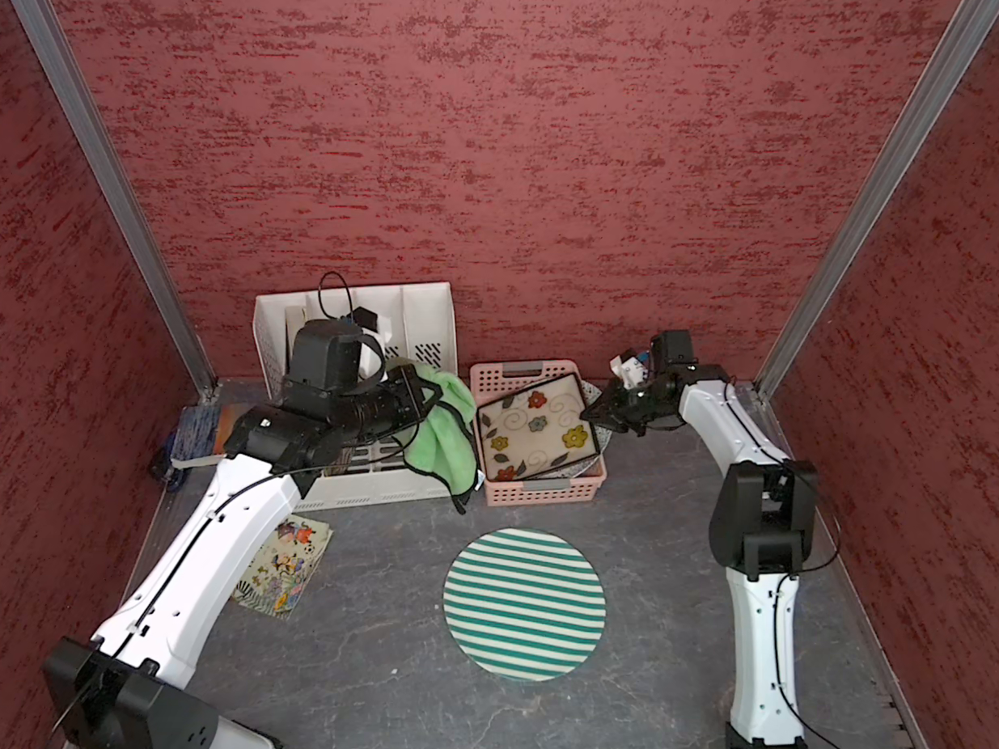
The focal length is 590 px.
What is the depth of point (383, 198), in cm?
95.1
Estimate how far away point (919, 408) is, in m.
0.86
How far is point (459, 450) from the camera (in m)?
0.78
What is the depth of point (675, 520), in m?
1.03
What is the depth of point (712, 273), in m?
1.06
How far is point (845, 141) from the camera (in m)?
0.89
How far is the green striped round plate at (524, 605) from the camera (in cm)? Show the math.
Edges: (440, 605), (607, 605)
Real span ~ 26.3 cm
Apparent span = 607 - 440 = 167 px
Distance from the camera = focal length * real span / apparent span = 590 * 26.3 / 167 = 92.9 cm
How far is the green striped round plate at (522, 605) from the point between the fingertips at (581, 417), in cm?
34.6
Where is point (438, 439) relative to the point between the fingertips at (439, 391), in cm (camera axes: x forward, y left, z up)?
2.3, 0.3, -6.1
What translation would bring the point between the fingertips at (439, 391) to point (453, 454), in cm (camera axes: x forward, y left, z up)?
2.5, -1.7, -8.0
